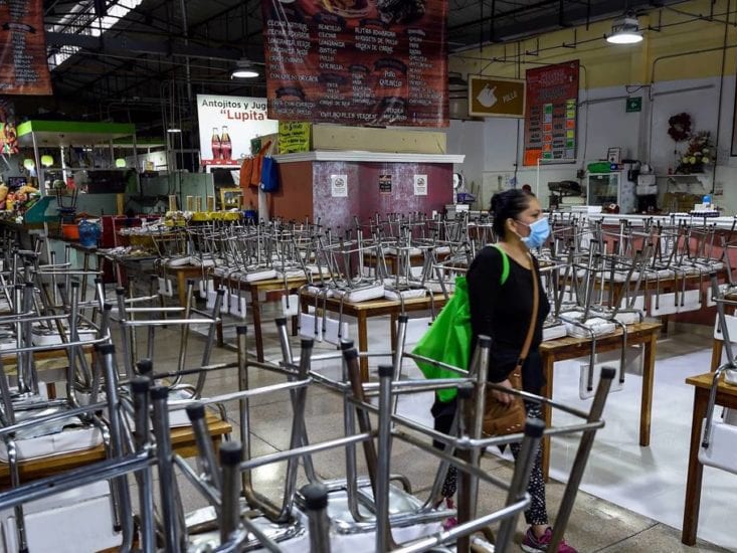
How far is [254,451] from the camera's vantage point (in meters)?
3.64

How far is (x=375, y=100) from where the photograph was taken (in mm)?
6551

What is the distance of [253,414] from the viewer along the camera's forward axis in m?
4.16

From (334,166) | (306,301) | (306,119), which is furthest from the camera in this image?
(334,166)

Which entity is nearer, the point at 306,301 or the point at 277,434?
the point at 277,434

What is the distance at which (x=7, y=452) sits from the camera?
176 centimetres

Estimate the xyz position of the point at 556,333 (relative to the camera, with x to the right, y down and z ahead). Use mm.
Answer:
(893, 270, 3157)

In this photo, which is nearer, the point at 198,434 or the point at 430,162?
the point at 198,434

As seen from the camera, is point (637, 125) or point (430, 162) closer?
point (430, 162)

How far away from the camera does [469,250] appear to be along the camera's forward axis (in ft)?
15.1

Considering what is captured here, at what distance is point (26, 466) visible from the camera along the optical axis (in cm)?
179

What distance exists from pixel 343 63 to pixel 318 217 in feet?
7.29

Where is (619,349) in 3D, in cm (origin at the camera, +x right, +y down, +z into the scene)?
(129, 38, 343)

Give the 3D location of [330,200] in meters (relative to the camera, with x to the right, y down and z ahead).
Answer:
(-0.49, -0.97, 8.32)

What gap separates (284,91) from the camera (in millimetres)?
6032

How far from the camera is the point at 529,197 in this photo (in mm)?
2524

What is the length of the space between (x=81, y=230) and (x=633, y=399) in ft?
23.9

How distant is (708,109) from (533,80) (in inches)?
115

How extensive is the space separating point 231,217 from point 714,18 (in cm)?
827

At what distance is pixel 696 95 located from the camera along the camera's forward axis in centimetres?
1107

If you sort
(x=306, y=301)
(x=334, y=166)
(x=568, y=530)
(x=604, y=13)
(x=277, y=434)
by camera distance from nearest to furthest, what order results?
(x=568, y=530), (x=277, y=434), (x=306, y=301), (x=334, y=166), (x=604, y=13)

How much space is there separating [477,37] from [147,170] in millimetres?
7619

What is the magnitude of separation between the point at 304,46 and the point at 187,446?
4.83m
